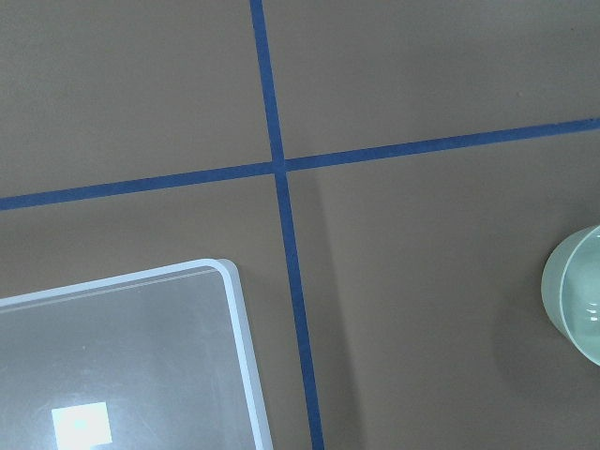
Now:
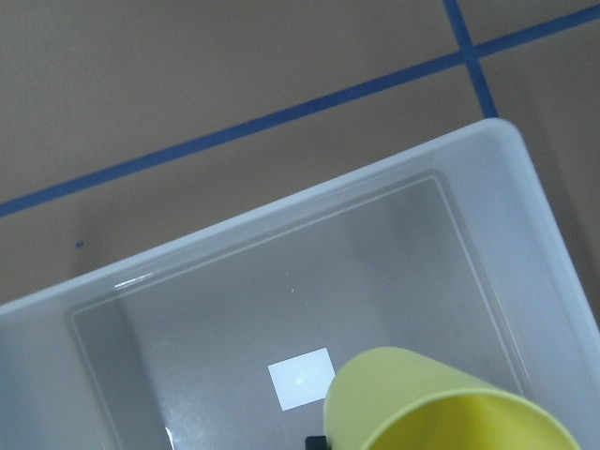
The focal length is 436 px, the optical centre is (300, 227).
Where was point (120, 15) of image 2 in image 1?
out of view
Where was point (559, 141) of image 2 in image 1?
[341, 257]
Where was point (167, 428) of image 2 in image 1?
out of view
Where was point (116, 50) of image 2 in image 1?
out of view
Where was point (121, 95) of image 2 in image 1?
out of view
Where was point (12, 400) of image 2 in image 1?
out of view
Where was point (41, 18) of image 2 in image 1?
out of view
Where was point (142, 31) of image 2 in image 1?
out of view
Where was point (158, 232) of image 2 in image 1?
out of view
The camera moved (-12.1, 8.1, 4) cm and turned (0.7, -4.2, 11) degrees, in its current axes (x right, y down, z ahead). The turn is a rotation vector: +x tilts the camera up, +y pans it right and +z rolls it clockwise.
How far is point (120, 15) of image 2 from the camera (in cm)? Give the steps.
Match in image 1: out of view, so can't triangulate
Depth ≈ 32.2 cm
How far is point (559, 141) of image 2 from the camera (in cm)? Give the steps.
Match in image 1: (341, 257)
Lens distortion: small
Without the rotation = (341, 257) rotated by (-0.7, 4.2, -11) degrees = (379, 251)
Shift in x = 379 − 559 = -180 px
Pixels from centre = 379 − 300 = 79 px
Depth = (focal length × move right − pixels from centre × move ahead) / shift = (436 × (-12.1) − 79 × 4) / (-180) = (-5275.6 − 316) / (-180) = -5591.6 / (-180) = 31.1 cm
